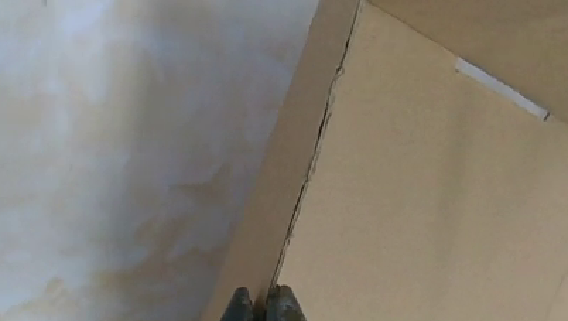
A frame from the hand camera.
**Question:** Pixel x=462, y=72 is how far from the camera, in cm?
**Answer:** It's 22.4 centimetres away.

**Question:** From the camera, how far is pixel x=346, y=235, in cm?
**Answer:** It's about 21.0 centimetres away.

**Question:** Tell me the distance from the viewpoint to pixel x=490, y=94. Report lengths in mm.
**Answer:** Looks like 231 millimetres.

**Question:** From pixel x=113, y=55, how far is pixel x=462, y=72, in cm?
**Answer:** Approximately 12.6 centimetres.

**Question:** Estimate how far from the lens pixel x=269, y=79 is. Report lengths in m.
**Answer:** Roughly 0.263 metres.

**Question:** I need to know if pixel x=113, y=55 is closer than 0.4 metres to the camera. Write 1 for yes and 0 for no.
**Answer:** 1

